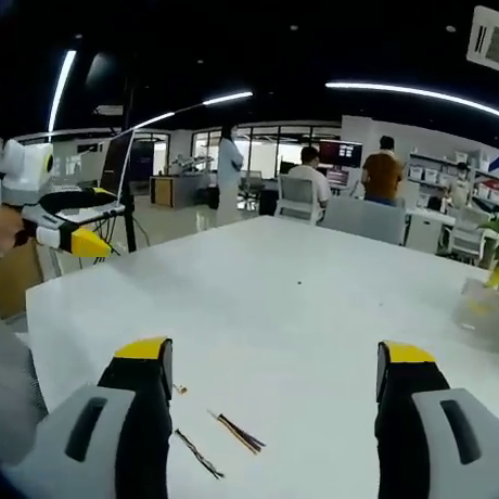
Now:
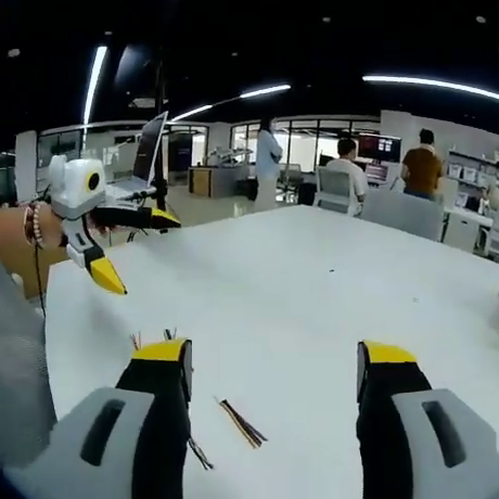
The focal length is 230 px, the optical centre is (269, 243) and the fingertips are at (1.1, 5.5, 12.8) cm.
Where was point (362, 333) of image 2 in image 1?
[340, 339]
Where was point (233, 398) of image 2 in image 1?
[228, 411]
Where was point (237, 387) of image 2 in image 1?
[229, 399]
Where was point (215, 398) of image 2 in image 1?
[211, 413]
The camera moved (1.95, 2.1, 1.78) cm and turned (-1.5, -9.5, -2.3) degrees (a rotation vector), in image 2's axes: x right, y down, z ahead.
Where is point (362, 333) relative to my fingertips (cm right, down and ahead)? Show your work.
In image 1: (340, 339)
Lens distortion: too large to triangulate
Estimated depth: about 32.7 cm
Right of the camera: about 14.9 cm
Down from the camera: about 14.5 cm
From the fingertips = (right, down, depth) - fingertips = (14.9, 14.5, 32.7) - (1.1, 5.5, 12.8) = (13.8, 9.0, 19.9) cm
Would the fingertips close on that exact spot? no
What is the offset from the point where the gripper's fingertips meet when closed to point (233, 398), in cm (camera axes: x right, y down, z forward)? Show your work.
In image 1: (228, 411)
Lens distortion: too large to triangulate
Estimated depth: about 21.4 cm
Right of the camera: about -4.1 cm
Down from the camera: about 17.5 cm
From the fingertips = (right, down, depth) - fingertips = (-4.1, 17.5, 21.4) - (1.1, 5.5, 12.8) = (-5.2, 12.0, 8.6) cm
Would the fingertips close on that exact spot? no
